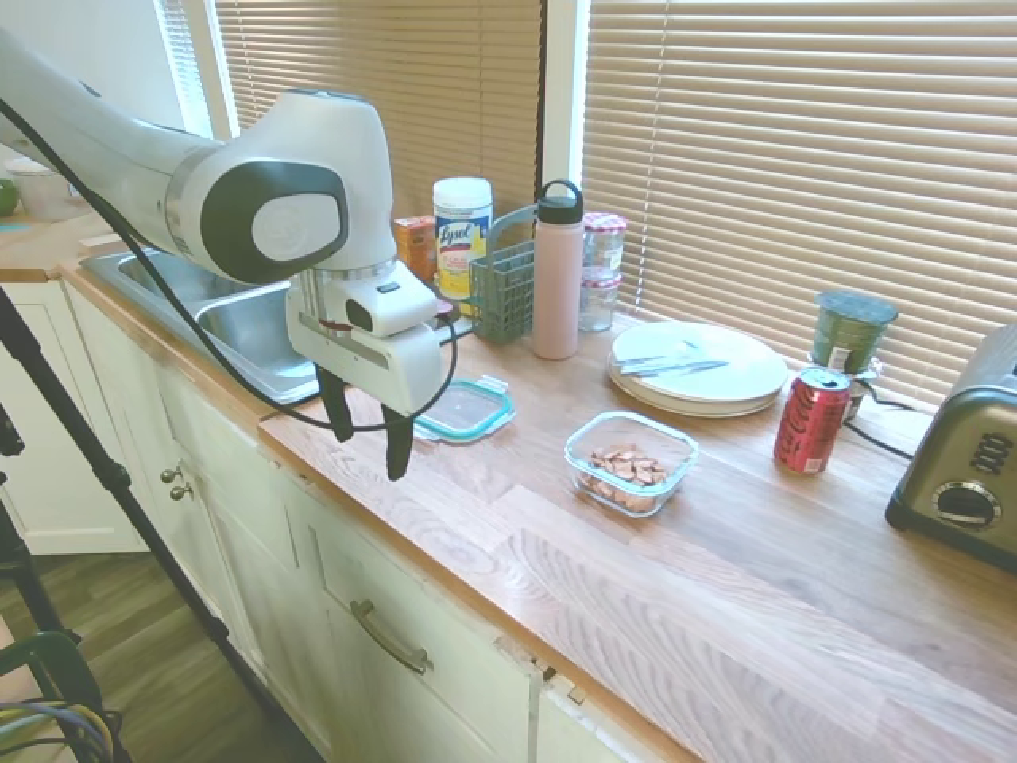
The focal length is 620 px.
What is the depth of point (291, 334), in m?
0.634
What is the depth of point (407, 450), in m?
0.615
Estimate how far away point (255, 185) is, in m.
0.405
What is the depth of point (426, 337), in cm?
52.5
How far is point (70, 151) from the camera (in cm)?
41.6
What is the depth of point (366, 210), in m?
0.491
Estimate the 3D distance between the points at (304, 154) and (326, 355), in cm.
21.2
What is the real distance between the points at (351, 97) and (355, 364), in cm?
22.6
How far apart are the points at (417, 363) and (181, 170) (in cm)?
21.6
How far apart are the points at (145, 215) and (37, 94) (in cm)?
9.1
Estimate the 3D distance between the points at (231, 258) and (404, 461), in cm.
27.3
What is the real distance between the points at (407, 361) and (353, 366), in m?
0.087
